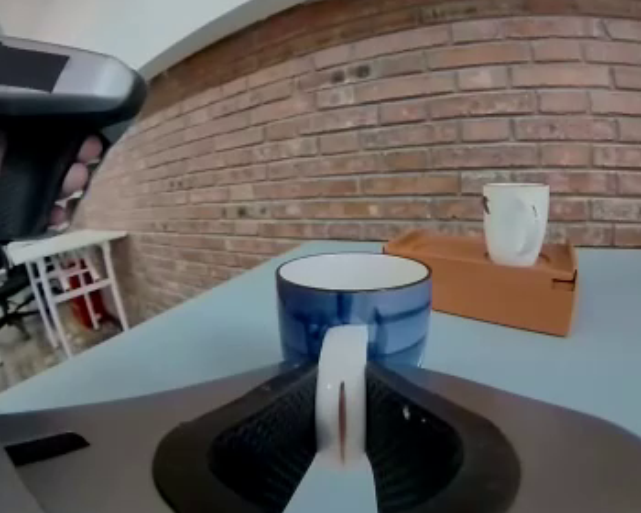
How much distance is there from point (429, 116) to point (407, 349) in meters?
0.594

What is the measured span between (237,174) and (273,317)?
0.637m

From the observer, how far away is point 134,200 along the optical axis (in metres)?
1.261

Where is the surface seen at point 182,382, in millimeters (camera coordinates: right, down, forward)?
(-139, 128, 257)

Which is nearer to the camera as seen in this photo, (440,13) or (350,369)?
(350,369)

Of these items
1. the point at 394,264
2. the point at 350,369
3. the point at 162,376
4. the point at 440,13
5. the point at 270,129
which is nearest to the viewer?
the point at 350,369

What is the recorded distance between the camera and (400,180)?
62.4 cm

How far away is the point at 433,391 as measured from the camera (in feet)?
0.267

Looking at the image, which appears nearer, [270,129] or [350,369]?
[350,369]

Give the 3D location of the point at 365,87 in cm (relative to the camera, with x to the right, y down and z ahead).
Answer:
(10.7, -41.1, 59.2)

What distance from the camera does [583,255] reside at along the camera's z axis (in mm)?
424

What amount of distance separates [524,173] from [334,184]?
18.06 inches

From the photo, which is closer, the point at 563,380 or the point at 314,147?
the point at 563,380

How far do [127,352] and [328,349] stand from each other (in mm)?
324

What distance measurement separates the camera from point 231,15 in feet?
1.904

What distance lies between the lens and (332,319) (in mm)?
114

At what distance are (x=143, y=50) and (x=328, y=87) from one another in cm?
75.3

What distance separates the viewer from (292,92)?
0.688 metres

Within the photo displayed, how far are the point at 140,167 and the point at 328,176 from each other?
1.023 meters

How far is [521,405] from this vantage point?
0.067 m

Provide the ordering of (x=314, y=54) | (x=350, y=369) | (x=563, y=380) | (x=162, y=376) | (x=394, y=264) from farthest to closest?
(x=314, y=54)
(x=162, y=376)
(x=563, y=380)
(x=394, y=264)
(x=350, y=369)

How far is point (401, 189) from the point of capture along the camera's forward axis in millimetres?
629

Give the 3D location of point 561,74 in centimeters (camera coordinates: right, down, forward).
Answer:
(49.9, -36.7, 37.9)
